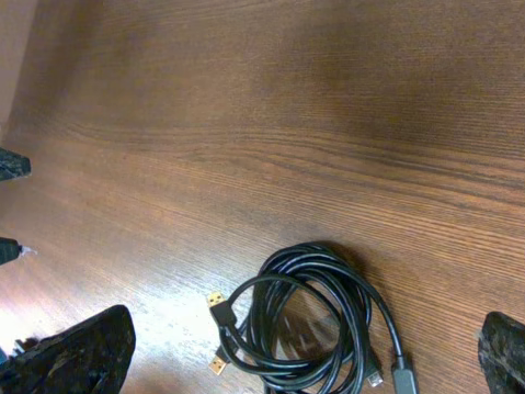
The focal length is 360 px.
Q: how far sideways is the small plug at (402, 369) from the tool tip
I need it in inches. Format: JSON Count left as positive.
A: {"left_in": -2.4}
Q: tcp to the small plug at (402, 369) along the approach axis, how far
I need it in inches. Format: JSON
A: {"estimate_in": 3.7}
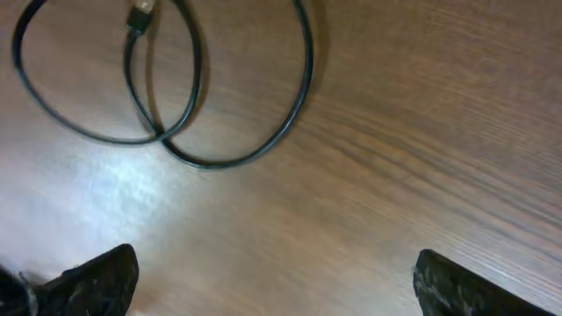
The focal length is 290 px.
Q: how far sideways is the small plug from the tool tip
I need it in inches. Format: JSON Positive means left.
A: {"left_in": 4.5}
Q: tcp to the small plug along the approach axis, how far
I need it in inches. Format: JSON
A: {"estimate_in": 7.4}
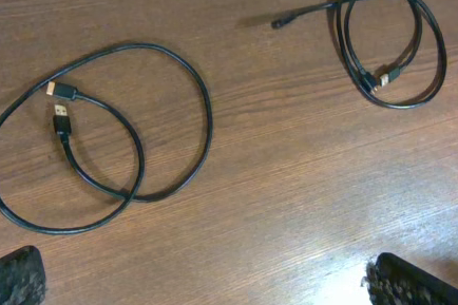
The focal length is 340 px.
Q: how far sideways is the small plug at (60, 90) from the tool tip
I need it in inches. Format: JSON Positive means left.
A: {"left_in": 6.1}
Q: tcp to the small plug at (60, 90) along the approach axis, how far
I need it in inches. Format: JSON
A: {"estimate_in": 10.3}
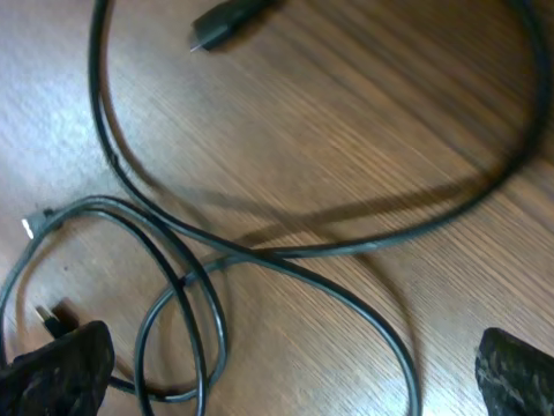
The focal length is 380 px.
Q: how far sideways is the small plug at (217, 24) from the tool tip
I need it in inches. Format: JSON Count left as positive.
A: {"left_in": 1.6}
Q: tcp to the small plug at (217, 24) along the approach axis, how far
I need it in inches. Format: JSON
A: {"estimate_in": 5.4}
